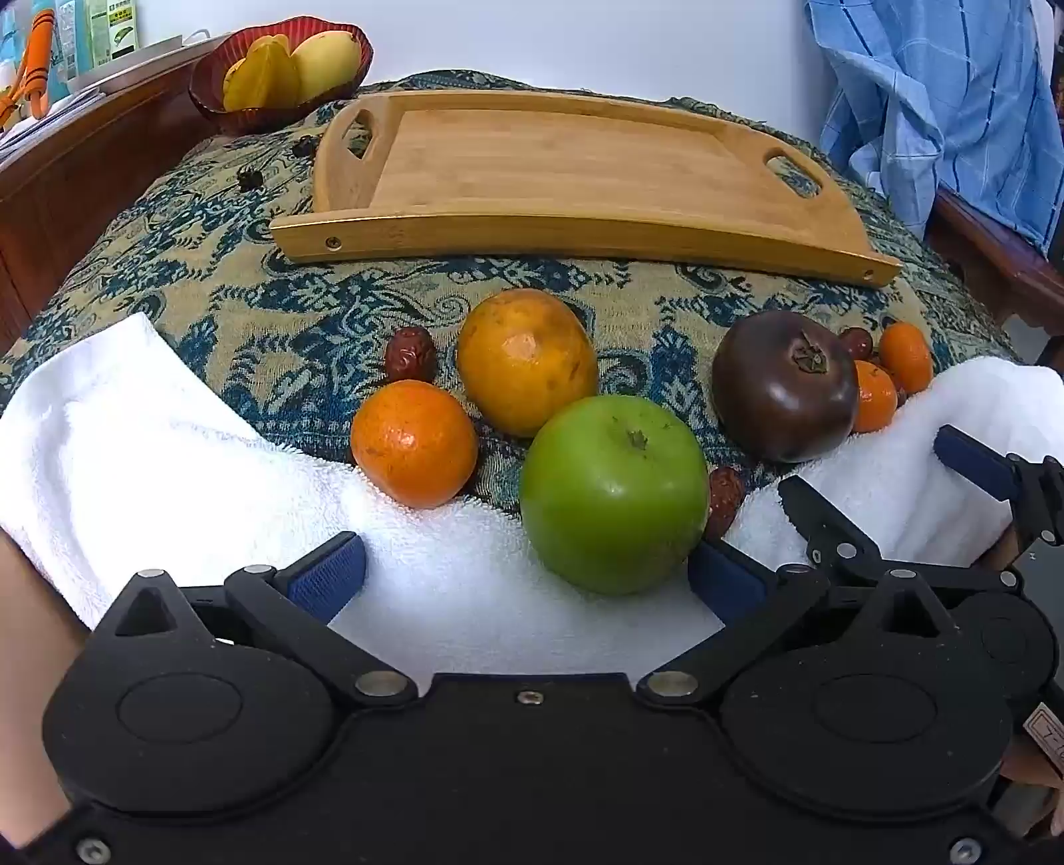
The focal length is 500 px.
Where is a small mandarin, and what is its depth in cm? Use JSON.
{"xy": [414, 443], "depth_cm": 14.1}
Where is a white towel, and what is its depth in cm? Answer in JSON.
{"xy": [167, 440], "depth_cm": 15.0}
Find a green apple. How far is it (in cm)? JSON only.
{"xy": [614, 493], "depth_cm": 12.5}
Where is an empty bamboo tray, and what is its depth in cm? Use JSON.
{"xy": [566, 173], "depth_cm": 30.1}
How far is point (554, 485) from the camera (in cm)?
13.1
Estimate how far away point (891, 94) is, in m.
0.451
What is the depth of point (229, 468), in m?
0.145
